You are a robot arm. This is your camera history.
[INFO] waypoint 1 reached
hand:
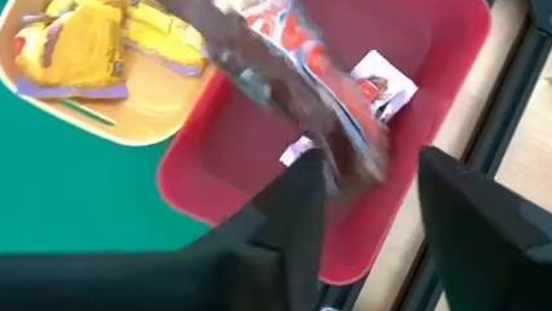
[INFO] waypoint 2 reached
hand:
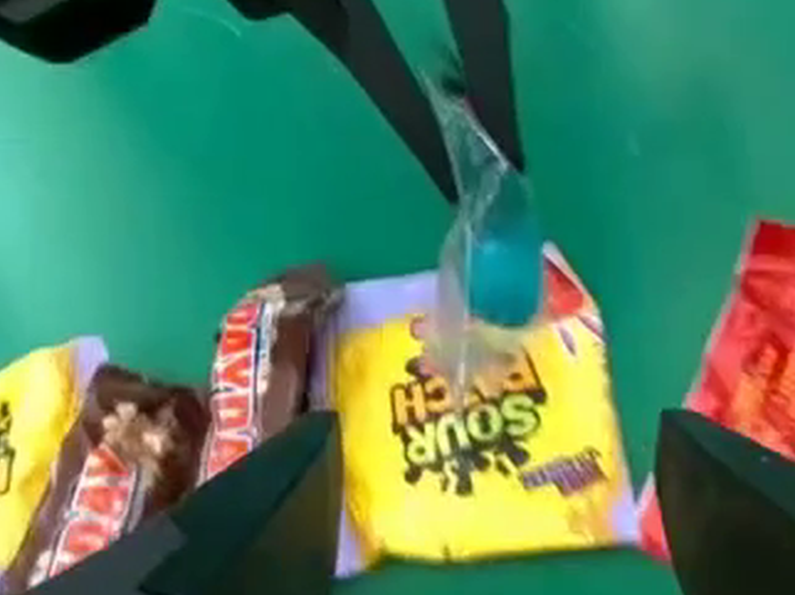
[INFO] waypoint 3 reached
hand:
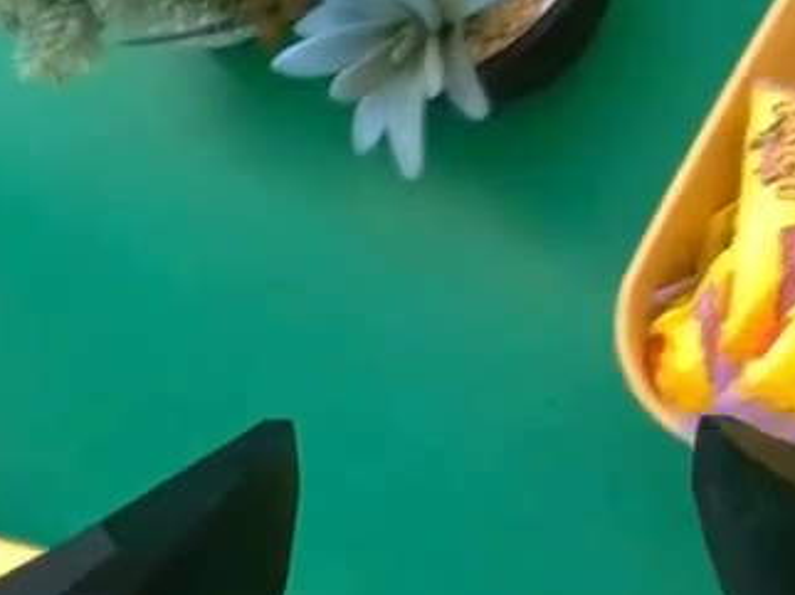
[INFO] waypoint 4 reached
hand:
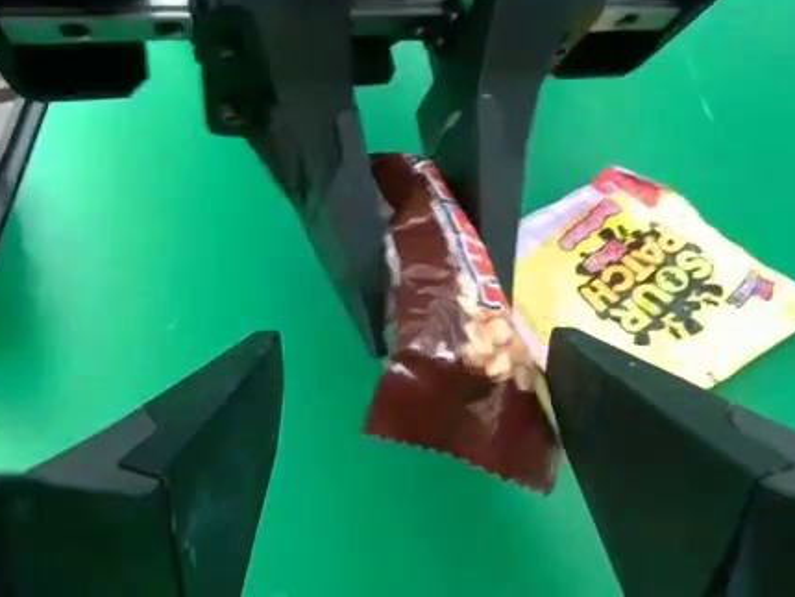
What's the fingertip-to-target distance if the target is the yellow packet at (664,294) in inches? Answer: I estimate 4.5 inches.
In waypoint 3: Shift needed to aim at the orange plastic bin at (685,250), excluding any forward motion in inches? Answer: You'd go 2.1 inches right and 0.1 inches up.
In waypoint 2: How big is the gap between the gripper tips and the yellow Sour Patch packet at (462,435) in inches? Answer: About 3.5 inches straight-line.
